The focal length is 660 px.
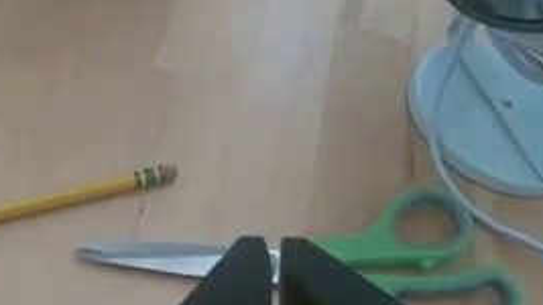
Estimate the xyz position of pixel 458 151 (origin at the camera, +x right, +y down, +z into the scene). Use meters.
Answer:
(0.095, 0.000, 0.354)

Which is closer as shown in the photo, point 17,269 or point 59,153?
point 17,269

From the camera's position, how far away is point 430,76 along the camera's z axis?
1.256 feet

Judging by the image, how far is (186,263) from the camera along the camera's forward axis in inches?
10.84

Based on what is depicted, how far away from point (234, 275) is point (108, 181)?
0.21 m

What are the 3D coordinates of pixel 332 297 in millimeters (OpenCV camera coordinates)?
(7, 18, 81)

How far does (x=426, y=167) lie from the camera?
13.82 inches

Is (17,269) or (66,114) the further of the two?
(66,114)

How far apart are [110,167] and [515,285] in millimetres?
192

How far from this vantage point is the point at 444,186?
0.34 meters

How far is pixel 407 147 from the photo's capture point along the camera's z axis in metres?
0.35

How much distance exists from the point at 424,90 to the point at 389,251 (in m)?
0.11

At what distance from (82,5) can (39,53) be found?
0.146ft

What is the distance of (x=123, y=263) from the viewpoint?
0.27 m

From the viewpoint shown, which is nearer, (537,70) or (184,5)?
(537,70)

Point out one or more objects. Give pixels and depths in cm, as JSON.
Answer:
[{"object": "green-handled scissors", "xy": [377, 242], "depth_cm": 30.4}]

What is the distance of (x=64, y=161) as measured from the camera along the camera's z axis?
289 millimetres

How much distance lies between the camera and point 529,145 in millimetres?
362
